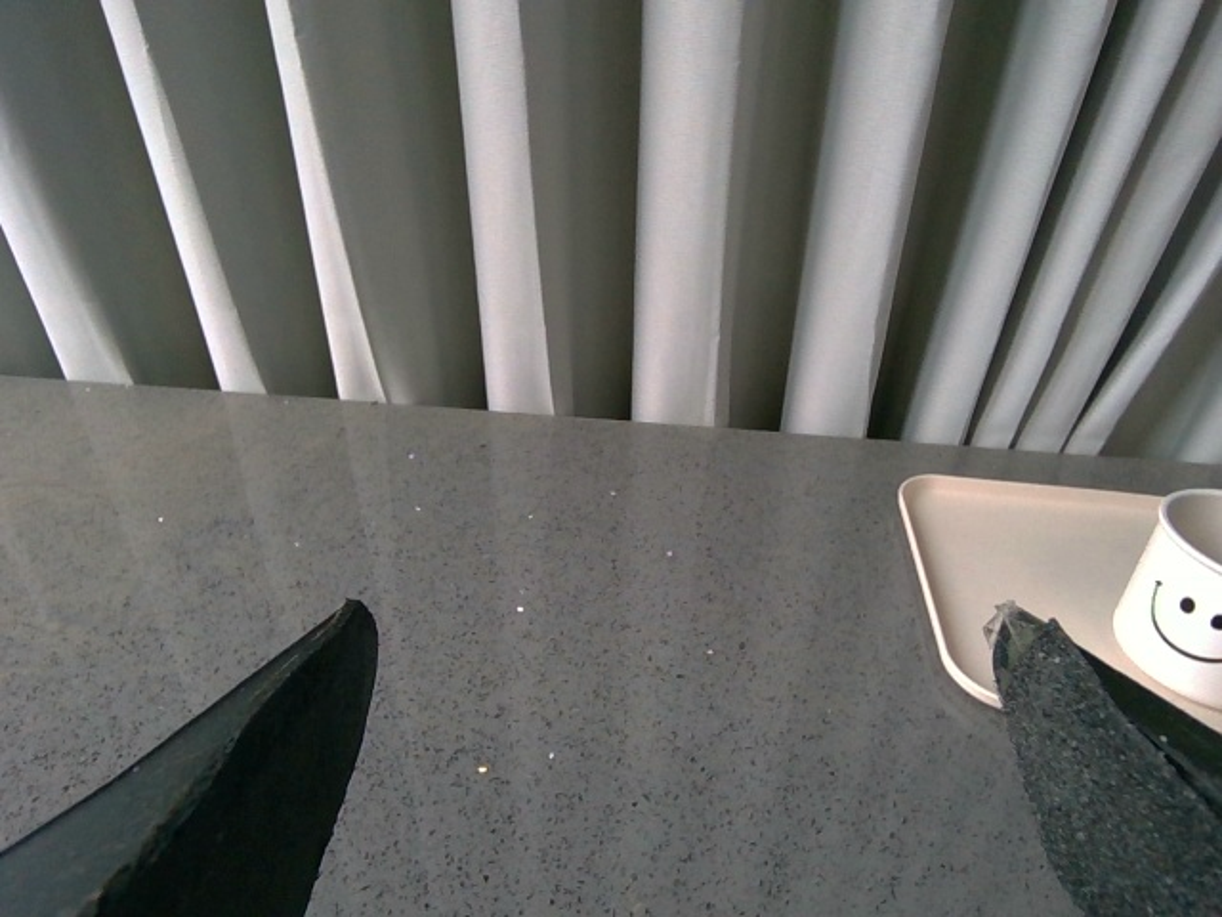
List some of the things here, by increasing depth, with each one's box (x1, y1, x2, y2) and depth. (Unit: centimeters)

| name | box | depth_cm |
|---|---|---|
| white smiley face mug | [1113, 489, 1222, 709] | 39.8 |
| beige tray | [899, 476, 1222, 732] | 51.0 |
| white curtain | [0, 0, 1222, 462] | 55.5 |

